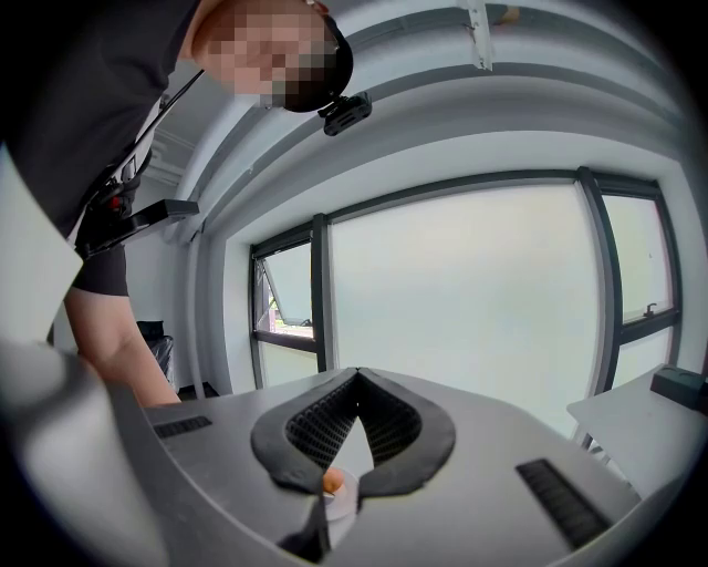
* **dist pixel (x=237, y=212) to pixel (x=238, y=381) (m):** 1.52
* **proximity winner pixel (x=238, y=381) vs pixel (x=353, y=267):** pixel (x=353, y=267)
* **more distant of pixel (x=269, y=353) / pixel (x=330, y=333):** pixel (x=269, y=353)
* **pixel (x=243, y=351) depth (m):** 1.32
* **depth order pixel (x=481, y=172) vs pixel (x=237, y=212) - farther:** pixel (x=237, y=212)
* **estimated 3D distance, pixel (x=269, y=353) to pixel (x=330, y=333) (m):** 0.81
